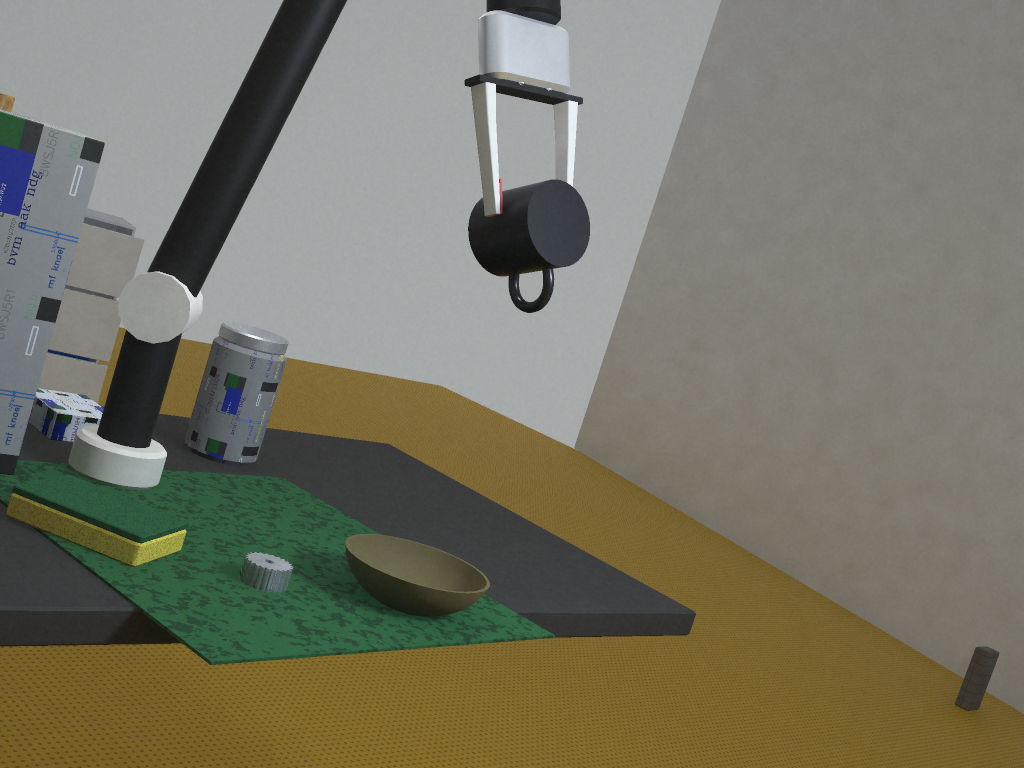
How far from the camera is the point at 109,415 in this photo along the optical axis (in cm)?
113.2

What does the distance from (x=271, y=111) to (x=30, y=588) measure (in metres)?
0.465

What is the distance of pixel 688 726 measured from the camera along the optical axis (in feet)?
9.972

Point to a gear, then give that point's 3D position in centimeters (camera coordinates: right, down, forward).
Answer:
(265, 572), at (-19.0, 14.5, 98.1)

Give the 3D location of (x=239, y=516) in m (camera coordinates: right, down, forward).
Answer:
(-0.247, 0.120, 1.158)

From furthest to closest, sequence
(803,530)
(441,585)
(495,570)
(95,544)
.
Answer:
1. (803,530)
2. (495,570)
3. (441,585)
4. (95,544)

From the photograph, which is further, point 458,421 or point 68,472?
point 458,421

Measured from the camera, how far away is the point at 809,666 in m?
3.921

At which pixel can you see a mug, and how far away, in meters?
(531, 236), 1.101 meters

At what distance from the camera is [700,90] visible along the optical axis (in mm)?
6459

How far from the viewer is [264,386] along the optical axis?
1.332m

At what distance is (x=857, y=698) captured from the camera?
147.21 inches

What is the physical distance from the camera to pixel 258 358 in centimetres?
131.9

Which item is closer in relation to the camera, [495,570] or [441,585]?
[441,585]

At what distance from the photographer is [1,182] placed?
996mm

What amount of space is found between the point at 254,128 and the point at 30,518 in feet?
1.245

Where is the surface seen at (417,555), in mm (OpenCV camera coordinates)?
(-83, 150, 1116)

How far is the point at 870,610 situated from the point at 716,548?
0.713 metres

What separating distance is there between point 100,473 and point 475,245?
388mm
